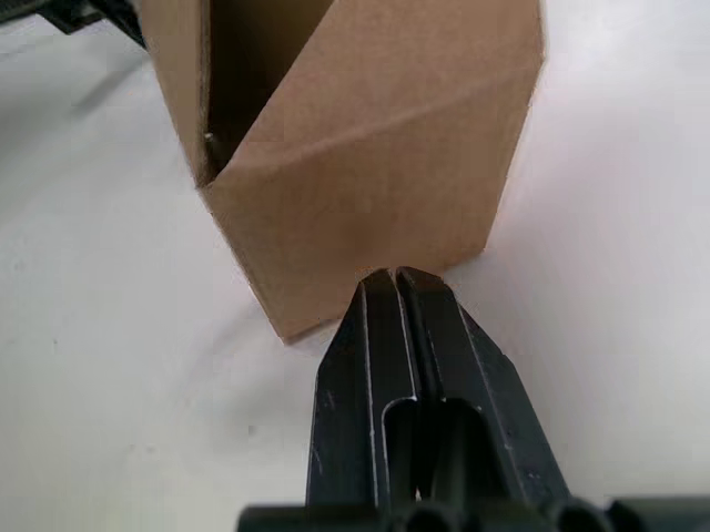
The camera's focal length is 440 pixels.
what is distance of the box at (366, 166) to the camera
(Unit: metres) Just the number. 0.075
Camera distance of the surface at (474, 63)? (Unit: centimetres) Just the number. 6.9
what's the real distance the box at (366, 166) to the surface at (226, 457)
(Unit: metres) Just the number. 0.080
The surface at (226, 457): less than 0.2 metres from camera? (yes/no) yes
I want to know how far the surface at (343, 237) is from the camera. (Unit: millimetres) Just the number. 87
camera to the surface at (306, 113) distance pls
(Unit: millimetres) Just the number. 66
